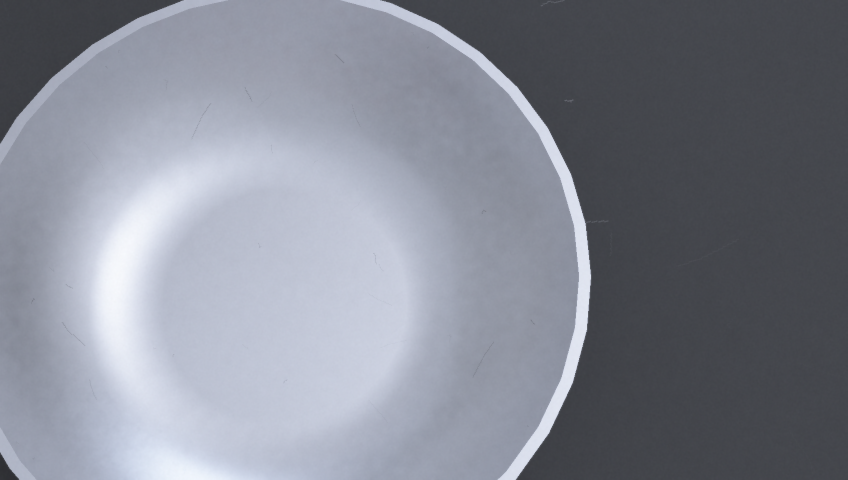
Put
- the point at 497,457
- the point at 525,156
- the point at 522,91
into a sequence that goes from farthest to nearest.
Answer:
1. the point at 522,91
2. the point at 525,156
3. the point at 497,457

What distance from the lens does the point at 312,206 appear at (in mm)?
422

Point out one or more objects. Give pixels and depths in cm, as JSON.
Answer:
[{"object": "bowl", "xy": [284, 254], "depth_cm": 41.7}]

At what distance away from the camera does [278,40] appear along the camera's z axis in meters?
0.416

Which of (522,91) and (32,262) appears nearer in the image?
(32,262)

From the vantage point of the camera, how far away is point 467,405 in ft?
1.298

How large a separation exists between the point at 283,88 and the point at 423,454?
0.363 feet

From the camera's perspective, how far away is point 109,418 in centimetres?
39.6

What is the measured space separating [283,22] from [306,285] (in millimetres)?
73

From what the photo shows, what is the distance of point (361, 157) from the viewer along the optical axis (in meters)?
0.424

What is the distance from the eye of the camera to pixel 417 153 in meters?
0.420

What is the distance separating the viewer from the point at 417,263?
1.366ft

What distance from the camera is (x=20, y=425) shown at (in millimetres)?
378

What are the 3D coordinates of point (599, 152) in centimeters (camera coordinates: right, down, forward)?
(5.0, -2.5, 43.1)

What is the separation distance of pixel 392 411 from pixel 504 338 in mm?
36

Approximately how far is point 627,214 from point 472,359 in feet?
0.209

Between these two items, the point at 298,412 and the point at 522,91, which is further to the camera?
the point at 522,91

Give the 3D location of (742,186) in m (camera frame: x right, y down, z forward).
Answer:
(0.091, -0.015, 0.427)
